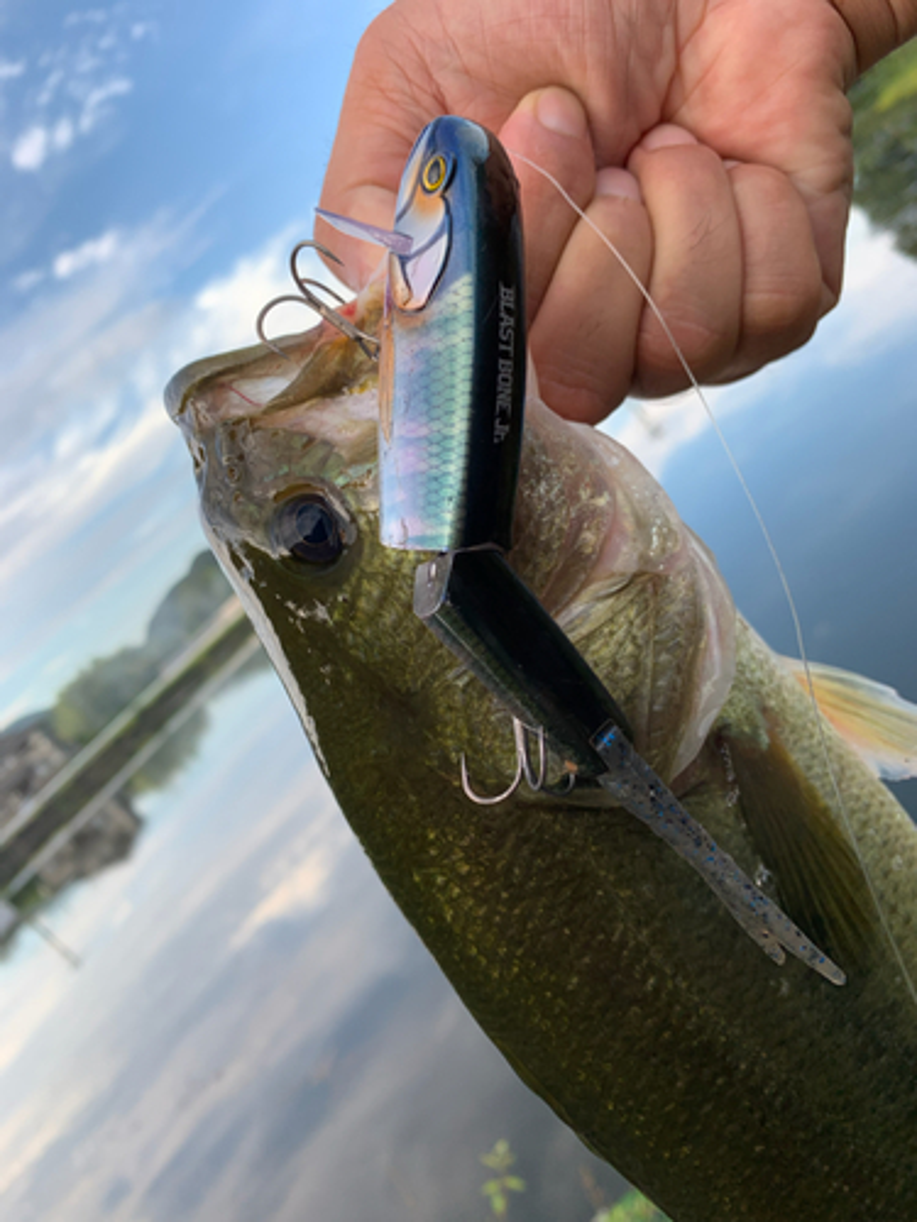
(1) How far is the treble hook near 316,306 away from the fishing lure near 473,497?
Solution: 49mm
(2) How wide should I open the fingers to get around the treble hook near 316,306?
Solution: 19mm
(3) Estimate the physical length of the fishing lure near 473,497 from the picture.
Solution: 125mm
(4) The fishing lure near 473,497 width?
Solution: 21mm
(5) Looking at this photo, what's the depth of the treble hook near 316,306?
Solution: 156mm
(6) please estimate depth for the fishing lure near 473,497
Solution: 133mm
